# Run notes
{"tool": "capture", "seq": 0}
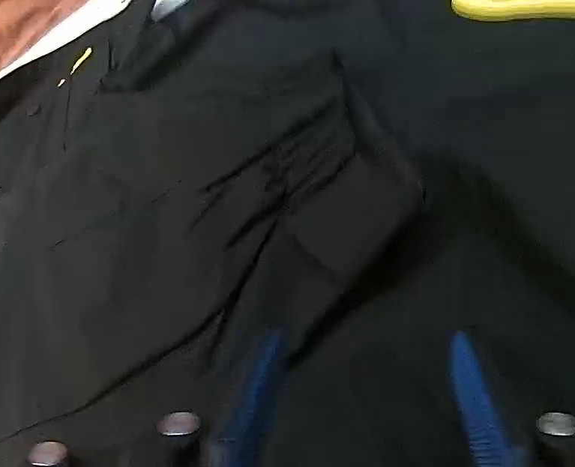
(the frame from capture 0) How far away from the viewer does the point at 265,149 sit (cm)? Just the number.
18.1
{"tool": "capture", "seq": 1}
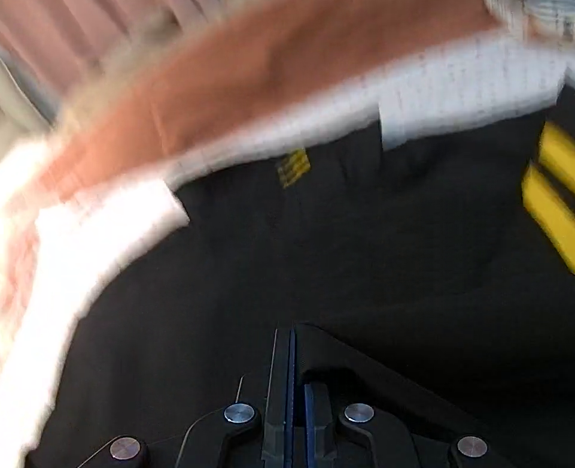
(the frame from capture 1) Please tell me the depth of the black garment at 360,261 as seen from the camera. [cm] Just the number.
25.6
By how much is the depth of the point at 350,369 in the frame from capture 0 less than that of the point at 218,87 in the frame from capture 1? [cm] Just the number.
46.3
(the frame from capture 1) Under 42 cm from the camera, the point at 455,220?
Yes.
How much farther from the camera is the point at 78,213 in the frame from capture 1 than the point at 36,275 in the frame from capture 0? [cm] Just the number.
40.5
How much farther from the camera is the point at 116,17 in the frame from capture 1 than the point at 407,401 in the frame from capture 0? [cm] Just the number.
102.0
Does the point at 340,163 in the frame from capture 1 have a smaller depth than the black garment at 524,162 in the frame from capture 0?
No.
